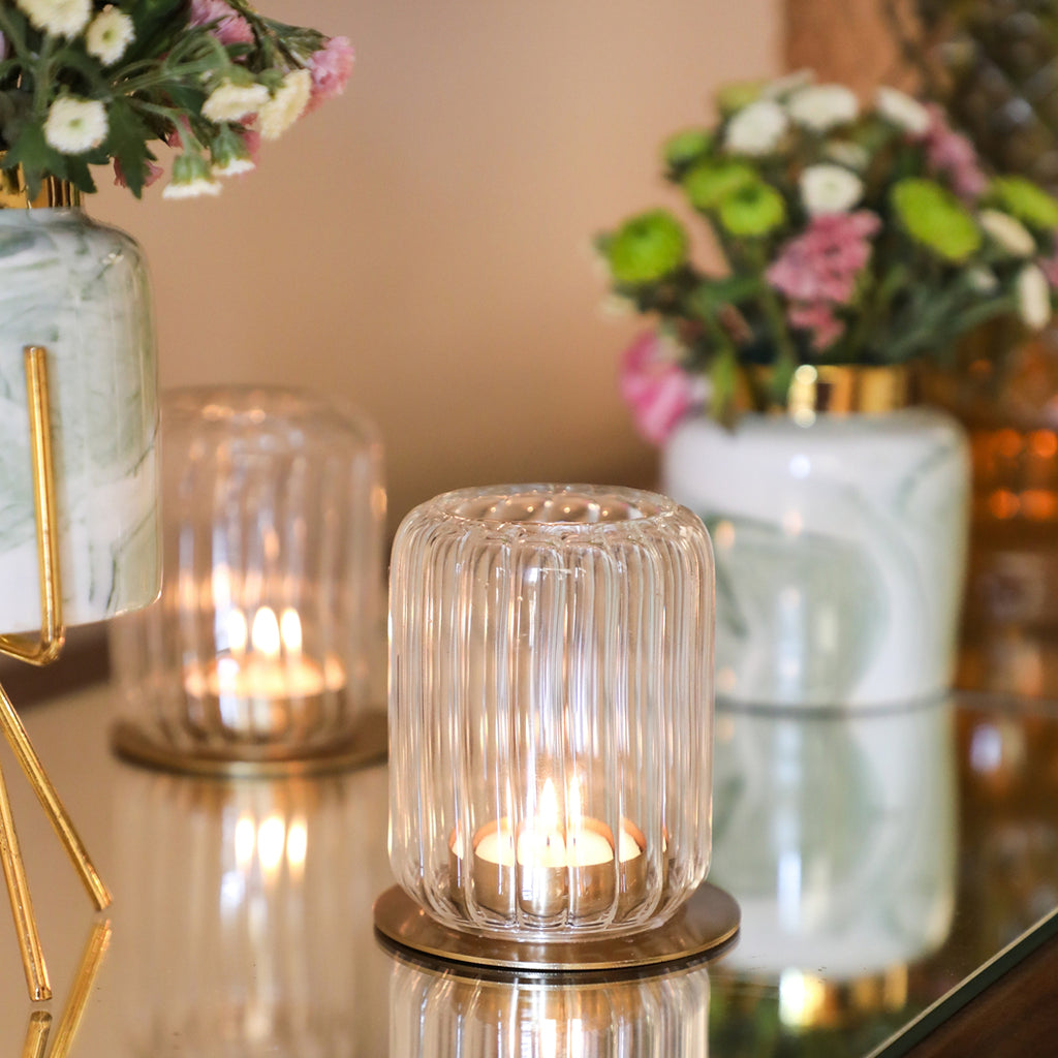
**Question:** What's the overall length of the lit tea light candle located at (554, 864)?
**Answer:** 4.0 centimetres or so.

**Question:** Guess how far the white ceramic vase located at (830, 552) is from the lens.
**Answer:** Depth: 74.4 centimetres.

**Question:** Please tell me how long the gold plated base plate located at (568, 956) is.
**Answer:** Around 7.5 centimetres, longest side.

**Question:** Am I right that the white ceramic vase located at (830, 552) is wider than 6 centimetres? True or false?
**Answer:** true

